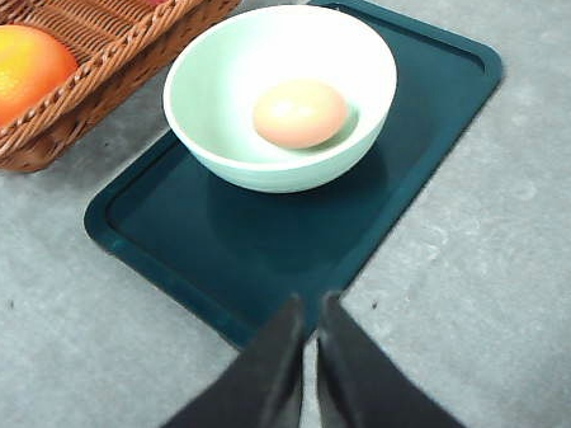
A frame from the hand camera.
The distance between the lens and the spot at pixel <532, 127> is 364 mm.
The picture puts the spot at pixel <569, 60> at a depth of 391 mm.
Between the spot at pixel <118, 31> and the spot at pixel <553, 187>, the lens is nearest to the spot at pixel <553, 187>.
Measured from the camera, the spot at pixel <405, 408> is 80 mm away.
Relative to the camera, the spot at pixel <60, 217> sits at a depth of 371 mm.
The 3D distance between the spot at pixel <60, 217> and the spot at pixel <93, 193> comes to 25 mm.
